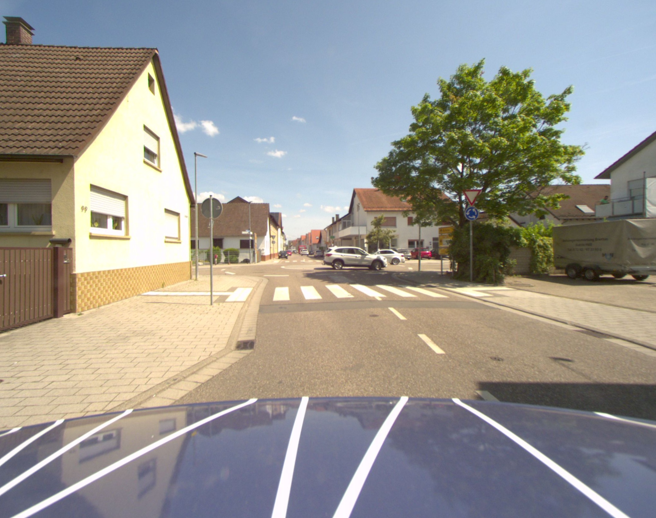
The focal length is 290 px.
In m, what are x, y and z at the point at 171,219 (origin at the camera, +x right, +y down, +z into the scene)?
(-6.82, -1.72, 12.15)

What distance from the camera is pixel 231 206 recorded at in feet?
132

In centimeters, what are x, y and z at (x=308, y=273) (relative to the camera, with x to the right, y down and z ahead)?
(-138, 88, 1878)

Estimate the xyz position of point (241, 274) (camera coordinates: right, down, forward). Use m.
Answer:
(-5.68, 1.02, 18.53)

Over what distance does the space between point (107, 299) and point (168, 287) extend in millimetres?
3931

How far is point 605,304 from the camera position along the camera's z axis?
29.3 feet

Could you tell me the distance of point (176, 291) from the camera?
1112 cm

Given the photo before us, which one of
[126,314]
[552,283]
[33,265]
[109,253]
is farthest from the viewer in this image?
[552,283]

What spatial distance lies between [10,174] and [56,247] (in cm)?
202

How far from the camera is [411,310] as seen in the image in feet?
25.9

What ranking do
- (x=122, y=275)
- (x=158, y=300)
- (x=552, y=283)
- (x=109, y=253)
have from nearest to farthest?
(x=109, y=253)
(x=122, y=275)
(x=158, y=300)
(x=552, y=283)

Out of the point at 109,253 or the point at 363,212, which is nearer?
the point at 109,253

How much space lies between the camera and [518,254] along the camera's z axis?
14.9 meters

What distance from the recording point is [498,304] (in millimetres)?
9127

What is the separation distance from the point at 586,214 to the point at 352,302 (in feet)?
138

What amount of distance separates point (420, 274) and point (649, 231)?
29.0 feet

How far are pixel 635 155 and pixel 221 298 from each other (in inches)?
1123

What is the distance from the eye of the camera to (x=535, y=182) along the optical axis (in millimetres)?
14320

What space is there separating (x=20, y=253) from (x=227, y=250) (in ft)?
81.6

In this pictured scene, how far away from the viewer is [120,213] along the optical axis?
27.6 ft

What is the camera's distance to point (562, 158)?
13293mm

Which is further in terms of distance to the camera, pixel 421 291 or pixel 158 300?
pixel 421 291

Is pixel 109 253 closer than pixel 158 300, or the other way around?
pixel 109 253
